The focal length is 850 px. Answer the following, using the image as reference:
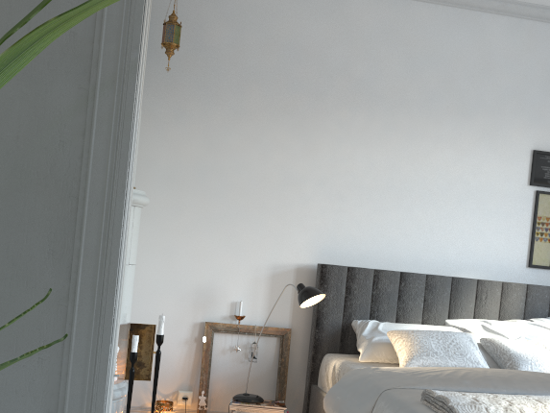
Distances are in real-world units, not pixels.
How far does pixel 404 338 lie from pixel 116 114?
343 cm

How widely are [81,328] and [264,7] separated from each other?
13.6ft

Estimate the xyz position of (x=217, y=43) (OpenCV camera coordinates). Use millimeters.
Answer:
(-343, -973, 5204)

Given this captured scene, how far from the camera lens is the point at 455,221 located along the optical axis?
17.8 feet

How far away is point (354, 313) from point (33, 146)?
391cm

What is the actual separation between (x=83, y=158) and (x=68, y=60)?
16 centimetres

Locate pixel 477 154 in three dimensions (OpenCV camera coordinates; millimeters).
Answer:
(1301, -335, 5450)

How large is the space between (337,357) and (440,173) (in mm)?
1403

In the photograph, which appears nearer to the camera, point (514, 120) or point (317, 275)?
point (317, 275)

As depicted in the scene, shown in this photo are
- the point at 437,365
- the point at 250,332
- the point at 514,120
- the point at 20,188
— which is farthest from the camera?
the point at 514,120

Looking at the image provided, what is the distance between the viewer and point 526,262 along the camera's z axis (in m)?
5.48

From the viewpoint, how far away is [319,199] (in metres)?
5.27

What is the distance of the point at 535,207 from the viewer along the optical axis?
216 inches

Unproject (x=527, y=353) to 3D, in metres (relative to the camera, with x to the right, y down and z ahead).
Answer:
(1.40, 0.82, 4.63)

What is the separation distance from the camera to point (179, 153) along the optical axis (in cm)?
515

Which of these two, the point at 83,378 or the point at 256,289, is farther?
the point at 256,289

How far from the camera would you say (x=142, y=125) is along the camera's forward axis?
5118 millimetres

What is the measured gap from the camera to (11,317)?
137 cm

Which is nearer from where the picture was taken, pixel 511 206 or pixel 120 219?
pixel 120 219

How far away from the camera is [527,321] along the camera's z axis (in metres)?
5.15

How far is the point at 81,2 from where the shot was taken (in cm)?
140

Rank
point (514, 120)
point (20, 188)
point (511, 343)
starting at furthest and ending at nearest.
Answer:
point (514, 120)
point (511, 343)
point (20, 188)

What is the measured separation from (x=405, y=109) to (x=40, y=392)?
4.28 meters
